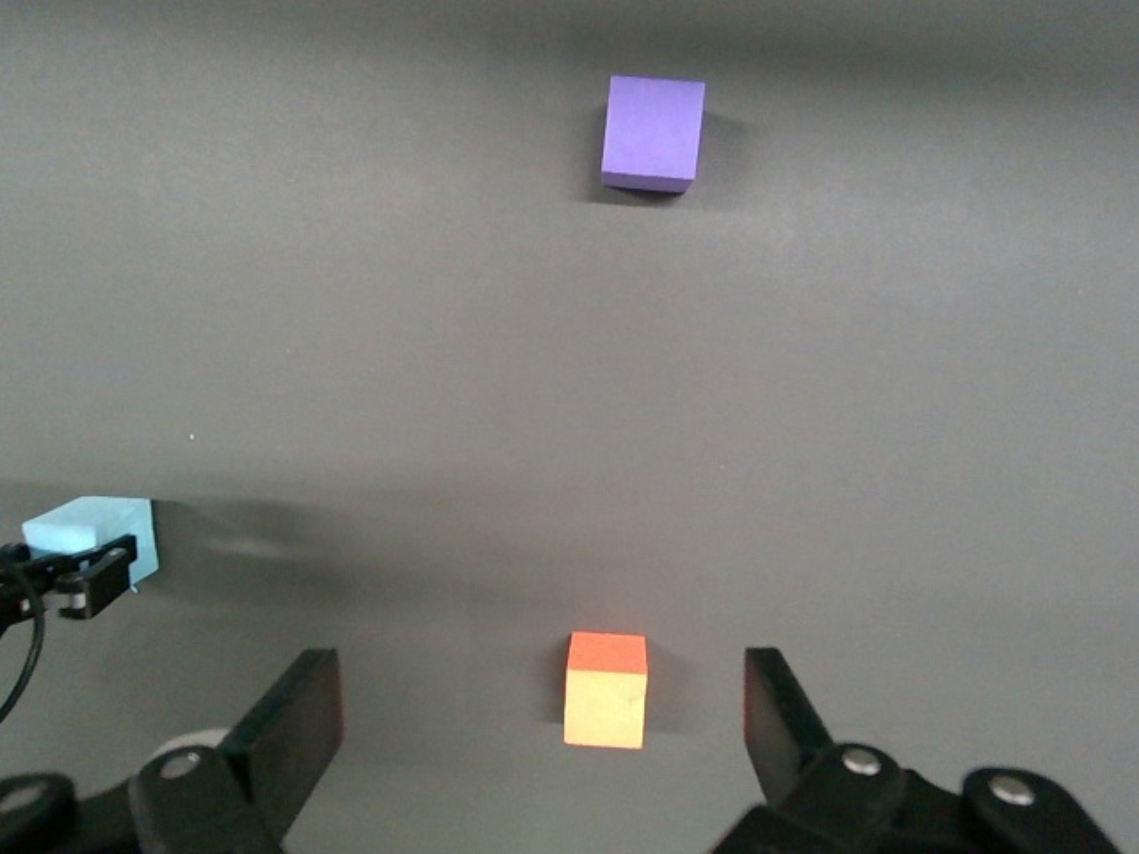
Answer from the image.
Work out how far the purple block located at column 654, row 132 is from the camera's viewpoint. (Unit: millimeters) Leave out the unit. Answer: 437
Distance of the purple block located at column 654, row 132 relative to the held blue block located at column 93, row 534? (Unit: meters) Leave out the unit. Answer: 0.488
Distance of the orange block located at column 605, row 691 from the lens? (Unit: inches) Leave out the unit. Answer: 20.1
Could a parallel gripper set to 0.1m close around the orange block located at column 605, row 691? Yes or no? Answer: yes
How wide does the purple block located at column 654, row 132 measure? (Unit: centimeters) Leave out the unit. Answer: 6.1
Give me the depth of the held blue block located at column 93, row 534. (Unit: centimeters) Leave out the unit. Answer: 50.0
